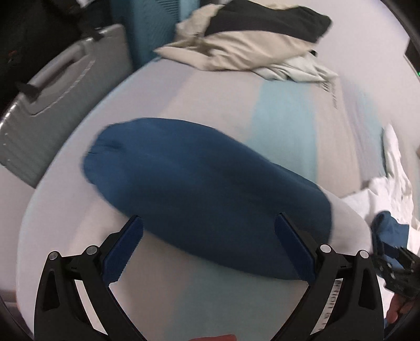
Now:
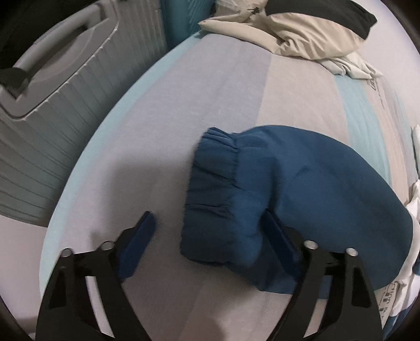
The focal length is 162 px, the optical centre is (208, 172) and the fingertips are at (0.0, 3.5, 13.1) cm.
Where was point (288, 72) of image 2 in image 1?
[204, 84]
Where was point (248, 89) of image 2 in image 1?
[160, 100]
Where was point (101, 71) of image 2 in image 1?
[83, 90]
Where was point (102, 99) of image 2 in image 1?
[81, 109]
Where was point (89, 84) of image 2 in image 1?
[75, 99]
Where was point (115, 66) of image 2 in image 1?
[92, 86]
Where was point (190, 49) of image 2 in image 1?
[139, 73]
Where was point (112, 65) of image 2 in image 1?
[90, 86]
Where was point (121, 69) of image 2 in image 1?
[96, 88]
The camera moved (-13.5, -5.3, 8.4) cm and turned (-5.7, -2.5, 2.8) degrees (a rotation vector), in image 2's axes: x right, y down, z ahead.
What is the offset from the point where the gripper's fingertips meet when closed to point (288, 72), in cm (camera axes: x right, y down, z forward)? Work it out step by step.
In image 1: (204, 84)
Lens distortion: too large to triangulate
Depth by eye ≈ 19.8 cm
Right of the camera ≈ 12.8 cm
Down from the camera ≈ -16.0 cm
Offset = (right, down, depth) − fingertips = (12.8, -16.0, 19.8) − (0.0, 3.5, 13.1) = (12.8, -19.5, 6.7) cm
Would the fingertips close on that exact spot? no
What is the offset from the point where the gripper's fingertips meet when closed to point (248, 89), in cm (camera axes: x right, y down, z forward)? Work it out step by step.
In image 1: (160, 100)
Lens distortion: too large to triangulate
Depth by eye ≈ 17.9 cm
Right of the camera ≈ 5.0 cm
Down from the camera ≈ -10.4 cm
Offset = (right, down, depth) − fingertips = (5.0, -10.4, 17.9) − (0.0, 3.5, 13.1) = (5.0, -13.9, 4.8) cm
Would the fingertips close on that exact spot? no
